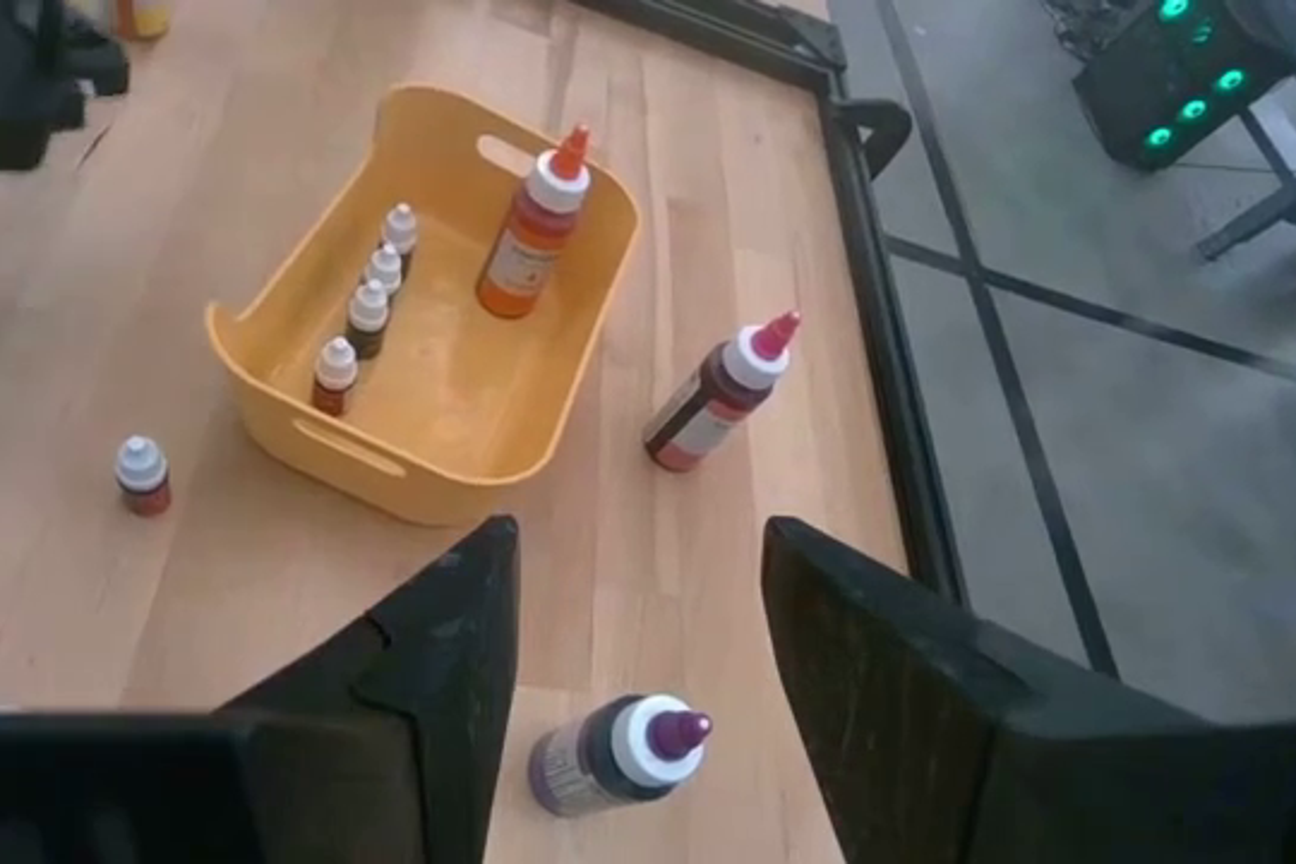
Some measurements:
After exchanging the positions of the orange-topped bottle at <546, 205> and the purple-capped bottle at <620, 757>, would the camera see the purple-capped bottle at <620, 757> as the more distant of the two? Answer: Yes
If you scanned the image starting at its right edge, which would you reach last, the red-topped bottle at <742, 368> or the orange-topped bottle at <546, 205>? Answer: The orange-topped bottle
If someone who confuses left with right were asked to point at the object on the right here, which would they point at, the red-topped bottle at <742, 368> or the orange-topped bottle at <546, 205>? Answer: The orange-topped bottle
